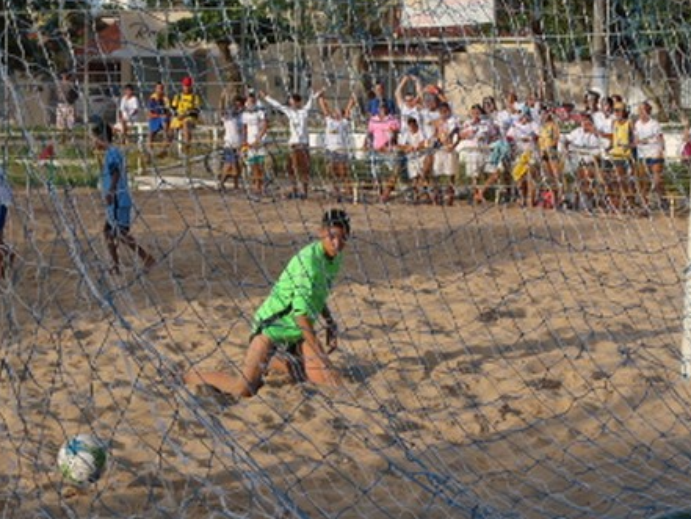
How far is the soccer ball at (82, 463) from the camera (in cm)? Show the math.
Edge pixels: (81, 433), (81, 486)
True span ≈ 19.1 cm
Span in pixels = 486 − 433 = 53 px
Focal length ≈ 1600 px
Depth = focal length × true span ÷ span in pixels = 1600 × 19.1 ÷ 53 = 576.6 cm
